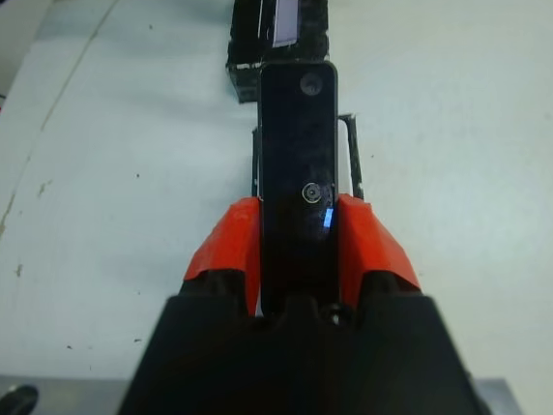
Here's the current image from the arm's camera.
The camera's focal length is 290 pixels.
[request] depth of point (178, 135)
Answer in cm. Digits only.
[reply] 17.6
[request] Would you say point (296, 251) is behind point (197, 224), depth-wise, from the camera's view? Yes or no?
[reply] no
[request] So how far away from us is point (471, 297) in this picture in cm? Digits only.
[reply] 11.8
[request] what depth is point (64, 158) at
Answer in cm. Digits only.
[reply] 18.3
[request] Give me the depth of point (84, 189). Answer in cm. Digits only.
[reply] 17.2
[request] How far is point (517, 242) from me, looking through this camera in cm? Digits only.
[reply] 12.3
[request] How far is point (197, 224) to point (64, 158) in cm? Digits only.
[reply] 9.9
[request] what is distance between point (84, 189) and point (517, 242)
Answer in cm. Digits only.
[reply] 22.5
